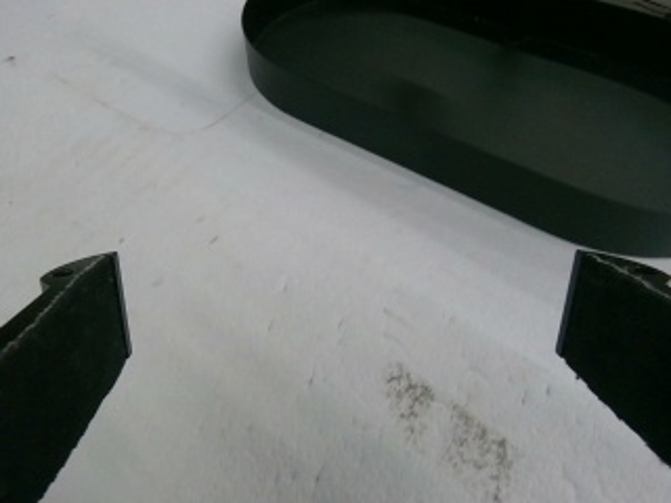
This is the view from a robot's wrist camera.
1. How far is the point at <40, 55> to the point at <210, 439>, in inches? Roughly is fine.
About 11 in
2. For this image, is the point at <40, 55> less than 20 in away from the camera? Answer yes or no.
Yes
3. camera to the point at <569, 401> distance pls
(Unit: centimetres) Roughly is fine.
About 17 cm
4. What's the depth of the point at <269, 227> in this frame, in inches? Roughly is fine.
About 8 in
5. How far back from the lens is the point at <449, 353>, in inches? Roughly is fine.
About 7 in
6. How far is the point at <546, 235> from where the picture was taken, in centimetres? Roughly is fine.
About 22 cm
